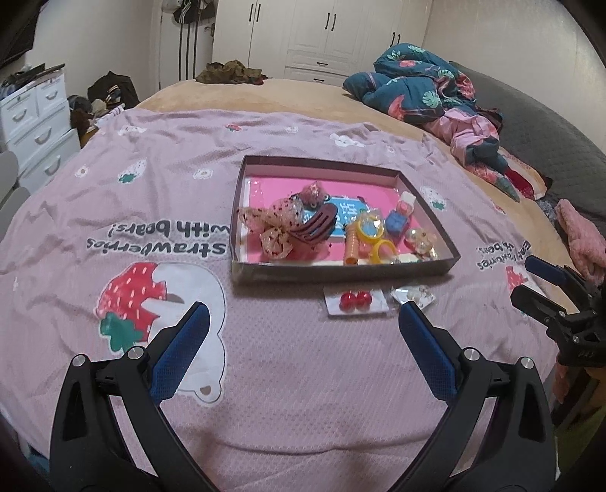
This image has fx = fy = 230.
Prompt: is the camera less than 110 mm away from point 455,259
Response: no

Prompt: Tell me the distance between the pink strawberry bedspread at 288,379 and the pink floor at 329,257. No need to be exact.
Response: Close to 156 mm.

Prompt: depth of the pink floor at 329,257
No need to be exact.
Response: Looks like 289 mm.

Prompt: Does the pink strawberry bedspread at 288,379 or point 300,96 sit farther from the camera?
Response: That's point 300,96.

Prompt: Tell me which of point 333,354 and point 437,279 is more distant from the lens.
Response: That's point 437,279.

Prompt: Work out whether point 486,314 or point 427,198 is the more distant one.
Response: Point 427,198.

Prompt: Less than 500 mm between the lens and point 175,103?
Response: no

